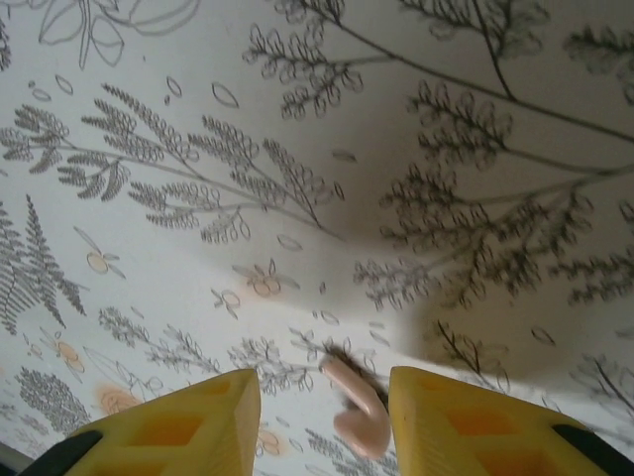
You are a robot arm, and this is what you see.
How far does the spot at (544, 110) lie from the point of view of this shot? Answer in centimeters. Tell me briefly. Close to 6.4cm.
Is the spot at (497, 364) nearer to the point the photo was taken from than the spot at (493, 70)? Reply YES or NO. NO
camera to the spot at (496, 216) distance pls
Answer in centimeters. Tell me briefly. Looks like 7.6cm.
What's the spatial distance between the spot at (497, 364) and the spot at (291, 131)? Answer in centimeters. Tell me briefly. Estimated: 7.2cm.
How far from the camera would you say the spot at (291, 131) is? Answer in centimeters. Tell me briefly. 8.2cm, roughly.
What depth would a depth sensor at the camera report for the spot at (548, 285)? Answer in centimeters. Answer in a sentence. The spot at (548, 285) sits about 7.8cm away.
I need to know: is the spot at (309, 158) over 4cm from the camera? Reply YES or NO. YES
